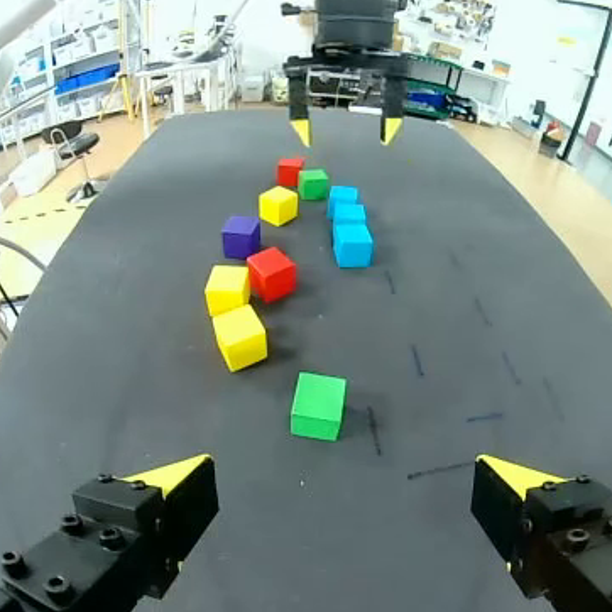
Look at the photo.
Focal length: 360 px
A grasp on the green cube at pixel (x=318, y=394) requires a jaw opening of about 30 mm.
